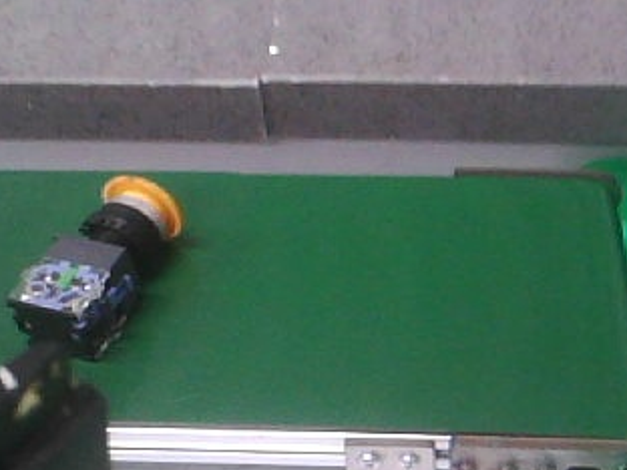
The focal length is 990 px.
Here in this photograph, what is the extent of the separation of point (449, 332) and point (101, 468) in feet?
0.968

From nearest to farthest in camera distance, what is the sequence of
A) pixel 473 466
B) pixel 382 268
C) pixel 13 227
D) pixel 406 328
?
1. pixel 473 466
2. pixel 406 328
3. pixel 382 268
4. pixel 13 227

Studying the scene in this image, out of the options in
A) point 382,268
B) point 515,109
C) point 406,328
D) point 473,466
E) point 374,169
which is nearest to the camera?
point 473,466

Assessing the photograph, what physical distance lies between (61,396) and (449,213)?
0.358 meters

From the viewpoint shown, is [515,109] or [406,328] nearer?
[406,328]

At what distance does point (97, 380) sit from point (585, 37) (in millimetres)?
305

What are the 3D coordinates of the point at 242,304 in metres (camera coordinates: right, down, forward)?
(-0.030, 0.029, 0.427)

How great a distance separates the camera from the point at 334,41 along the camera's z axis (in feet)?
1.763

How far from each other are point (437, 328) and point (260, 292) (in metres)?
0.078

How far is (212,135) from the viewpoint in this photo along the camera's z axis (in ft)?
1.758

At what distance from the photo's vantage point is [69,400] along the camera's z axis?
0.111 m

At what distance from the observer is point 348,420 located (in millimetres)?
379

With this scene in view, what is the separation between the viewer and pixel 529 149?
20.65 inches

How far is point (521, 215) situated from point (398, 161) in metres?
0.107

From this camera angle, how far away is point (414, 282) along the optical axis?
0.427m

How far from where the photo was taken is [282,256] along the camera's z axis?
44.6 cm

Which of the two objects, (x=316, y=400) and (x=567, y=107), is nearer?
(x=316, y=400)

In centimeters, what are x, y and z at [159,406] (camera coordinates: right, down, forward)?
(-5.8, 6.5, 39.3)

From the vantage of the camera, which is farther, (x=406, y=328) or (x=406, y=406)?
(x=406, y=328)

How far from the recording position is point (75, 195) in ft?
1.588

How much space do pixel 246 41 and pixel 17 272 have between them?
0.179 m

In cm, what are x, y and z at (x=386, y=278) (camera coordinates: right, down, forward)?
(3.2, 1.9, 43.0)

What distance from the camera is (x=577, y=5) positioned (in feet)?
1.795
